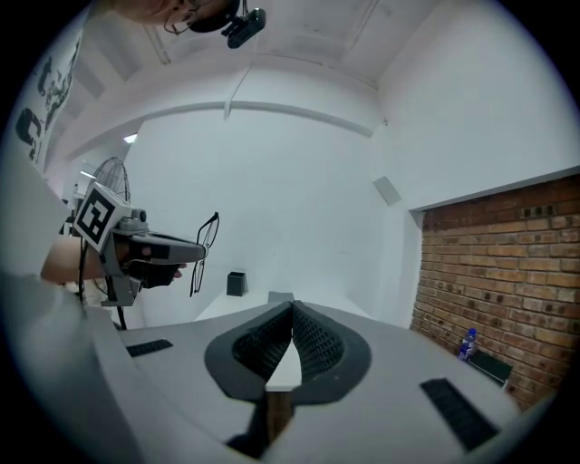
> Tell me how far it is between the spot at pixel (304, 157) and the spot at pixel (313, 198). Measure in cm.
32.8 cm.
> Say whether the spot at pixel (304, 157) is located less than 200 cm from the camera that shot this. Reply YES or NO.
YES.
> What is the depth value of the spot at pixel (314, 141) (cm)?
95.5 cm.
> Which one is deeper in the image, the spot at pixel (357, 156) or the spot at pixel (198, 232)?
The spot at pixel (357, 156).
> Distance, the spot at pixel (198, 232) to the spot at pixel (314, 141) (cm)?
107.8 cm.
